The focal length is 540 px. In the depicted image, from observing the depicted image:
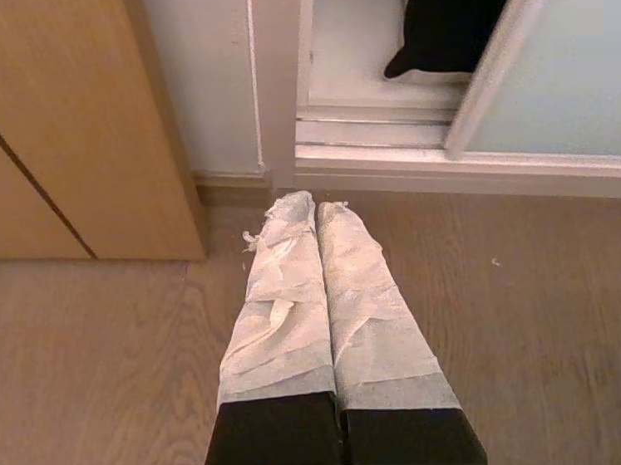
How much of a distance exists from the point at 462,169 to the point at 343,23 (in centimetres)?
29.5

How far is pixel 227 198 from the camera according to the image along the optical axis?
2.590 ft

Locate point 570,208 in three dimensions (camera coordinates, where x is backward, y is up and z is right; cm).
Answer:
(-82.6, 3.5, 37.9)

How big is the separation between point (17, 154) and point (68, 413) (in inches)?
14.01

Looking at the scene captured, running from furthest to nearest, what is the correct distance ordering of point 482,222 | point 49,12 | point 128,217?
point 482,222 > point 128,217 > point 49,12

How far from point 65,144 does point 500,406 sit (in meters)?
0.59

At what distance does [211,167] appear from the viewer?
2.412 ft

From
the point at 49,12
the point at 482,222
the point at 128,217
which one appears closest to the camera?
the point at 49,12

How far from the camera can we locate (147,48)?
1.289 ft

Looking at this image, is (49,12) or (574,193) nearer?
(49,12)

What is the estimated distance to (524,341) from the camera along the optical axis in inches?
29.00

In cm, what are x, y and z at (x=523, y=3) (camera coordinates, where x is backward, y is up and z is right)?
(-52.5, 21.5, 19.8)

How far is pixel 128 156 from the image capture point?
48.8 centimetres

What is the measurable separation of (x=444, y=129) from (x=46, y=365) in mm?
637

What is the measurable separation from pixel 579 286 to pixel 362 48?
460mm

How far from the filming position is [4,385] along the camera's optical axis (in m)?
0.67

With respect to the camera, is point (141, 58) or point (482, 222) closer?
point (141, 58)

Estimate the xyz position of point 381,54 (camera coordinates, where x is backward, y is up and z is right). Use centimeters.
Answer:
(-82.5, 26.8, 10.4)

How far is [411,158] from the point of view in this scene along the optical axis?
769 millimetres

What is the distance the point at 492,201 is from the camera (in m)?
0.82

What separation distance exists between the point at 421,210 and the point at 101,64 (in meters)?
0.54

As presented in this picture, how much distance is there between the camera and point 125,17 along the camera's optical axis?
13.34 inches
